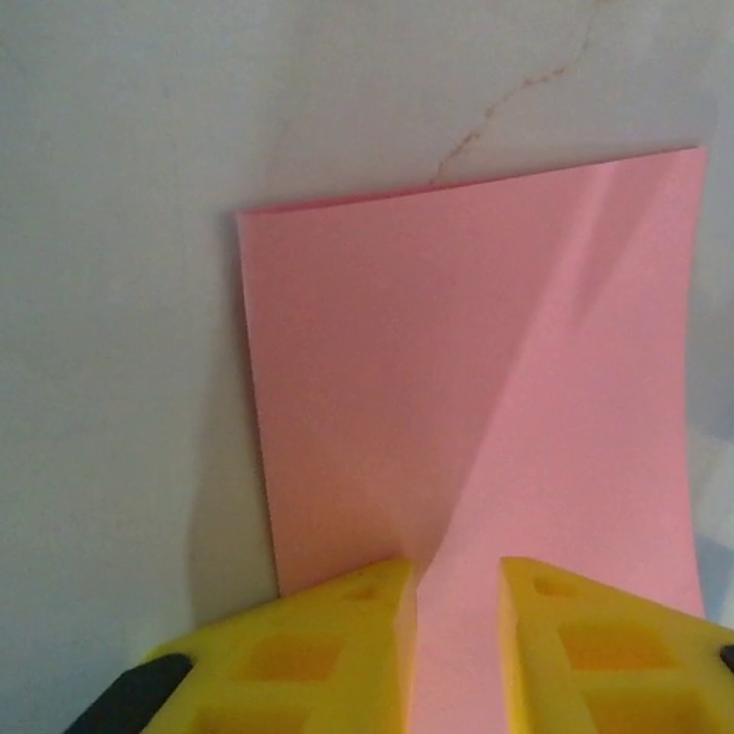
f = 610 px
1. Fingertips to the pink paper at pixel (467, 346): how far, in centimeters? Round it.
4 centimeters.
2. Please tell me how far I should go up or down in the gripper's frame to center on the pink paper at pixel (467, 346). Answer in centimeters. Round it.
Up 4 centimeters.
